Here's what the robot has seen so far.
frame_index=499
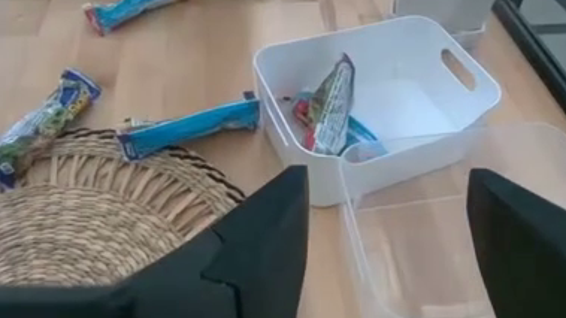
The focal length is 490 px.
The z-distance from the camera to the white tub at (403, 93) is five hundred seven millimetres.
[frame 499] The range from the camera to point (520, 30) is five hundred seventy-nine millimetres.
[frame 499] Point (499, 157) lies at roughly four hundred sixty-six millimetres from the camera.
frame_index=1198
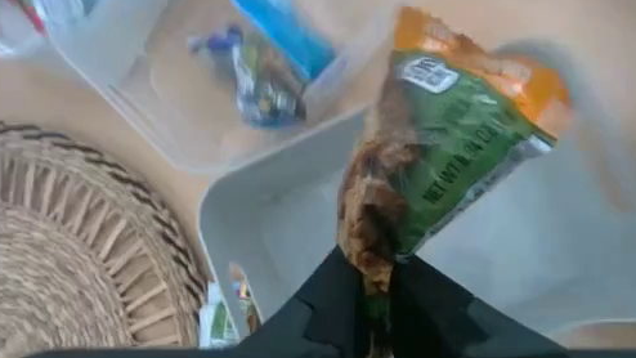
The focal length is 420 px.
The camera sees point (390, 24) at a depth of two hundred eighty-seven millimetres.
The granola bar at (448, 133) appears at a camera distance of seventy-nine millimetres.
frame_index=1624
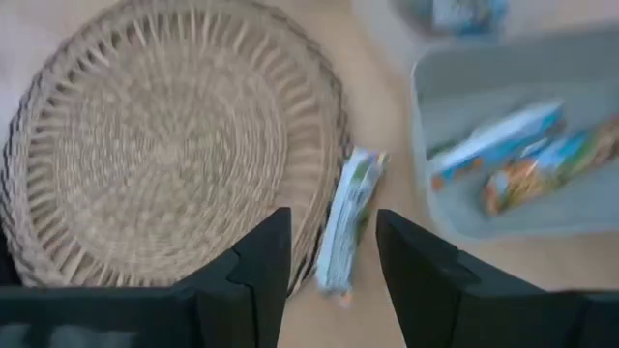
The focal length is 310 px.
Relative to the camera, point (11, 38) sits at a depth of three hundred ninety-two millimetres.
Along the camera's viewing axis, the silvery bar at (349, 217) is two hundred fifty-eight millimetres out.
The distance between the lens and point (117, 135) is three hundred thirty-four millimetres.
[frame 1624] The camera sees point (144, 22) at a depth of three hundred fifty-three millimetres.
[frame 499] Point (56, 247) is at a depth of three hundred ninety-nine millimetres.
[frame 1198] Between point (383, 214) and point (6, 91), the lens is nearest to point (383, 214).
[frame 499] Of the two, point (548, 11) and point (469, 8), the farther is point (548, 11).
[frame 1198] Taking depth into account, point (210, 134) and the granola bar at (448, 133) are two hundred forty-three millimetres apart.
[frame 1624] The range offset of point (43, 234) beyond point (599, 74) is fifty-seven millimetres.
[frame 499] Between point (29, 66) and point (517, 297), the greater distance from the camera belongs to point (29, 66).
